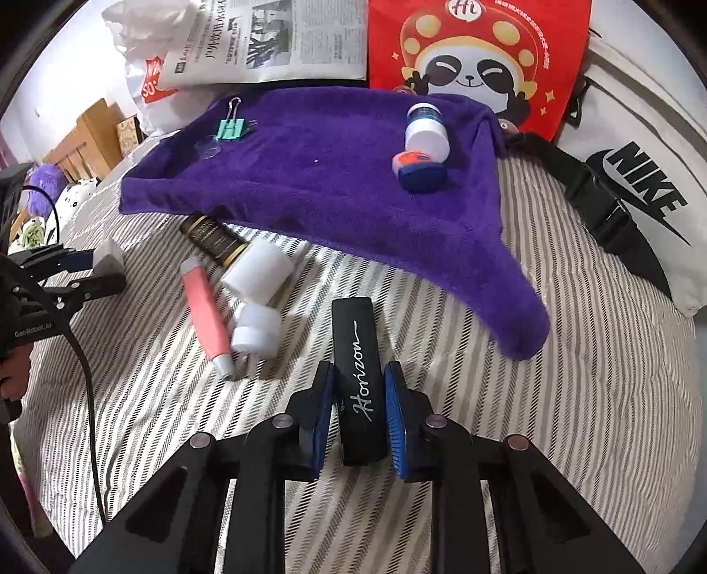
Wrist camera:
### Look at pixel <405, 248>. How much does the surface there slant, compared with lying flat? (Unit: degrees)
89°

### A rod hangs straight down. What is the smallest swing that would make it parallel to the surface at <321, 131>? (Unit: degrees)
89°

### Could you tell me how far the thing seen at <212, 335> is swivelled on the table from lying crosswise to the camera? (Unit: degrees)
58°

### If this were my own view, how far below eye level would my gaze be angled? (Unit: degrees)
57°

